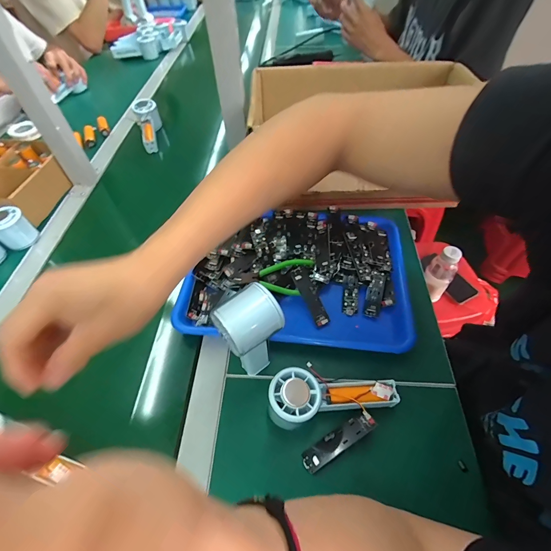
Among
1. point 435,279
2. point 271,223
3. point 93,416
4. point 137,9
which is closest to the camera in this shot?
point 93,416

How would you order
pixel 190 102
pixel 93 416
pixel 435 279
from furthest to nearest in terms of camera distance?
pixel 190 102 > pixel 435 279 > pixel 93 416

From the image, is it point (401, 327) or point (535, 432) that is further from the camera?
point (401, 327)

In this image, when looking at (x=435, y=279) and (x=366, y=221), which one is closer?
(x=366, y=221)

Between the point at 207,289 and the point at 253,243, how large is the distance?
102 millimetres

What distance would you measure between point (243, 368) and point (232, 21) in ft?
1.571

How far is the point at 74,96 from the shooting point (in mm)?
966

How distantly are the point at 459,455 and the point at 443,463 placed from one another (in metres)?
0.022

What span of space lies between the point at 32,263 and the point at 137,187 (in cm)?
86.6

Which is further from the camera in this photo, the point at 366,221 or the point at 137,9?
the point at 137,9

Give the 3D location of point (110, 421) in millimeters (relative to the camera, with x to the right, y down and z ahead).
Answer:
(-208, 185, 389)

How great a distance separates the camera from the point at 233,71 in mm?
483

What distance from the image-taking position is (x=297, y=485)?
331 mm

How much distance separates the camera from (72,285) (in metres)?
0.220

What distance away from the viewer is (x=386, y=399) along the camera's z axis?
0.359m

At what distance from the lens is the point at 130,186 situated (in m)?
1.318

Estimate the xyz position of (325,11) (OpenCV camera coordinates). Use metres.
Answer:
(0.128, -0.683, 0.797)

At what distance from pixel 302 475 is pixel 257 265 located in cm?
28.2

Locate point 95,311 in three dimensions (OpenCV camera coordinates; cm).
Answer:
(-13.2, 2.6, 22.6)

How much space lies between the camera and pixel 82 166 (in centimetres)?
64.0

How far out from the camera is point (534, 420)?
10.05 inches

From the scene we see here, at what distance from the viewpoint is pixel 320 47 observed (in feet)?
3.594

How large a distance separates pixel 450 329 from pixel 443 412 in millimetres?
507
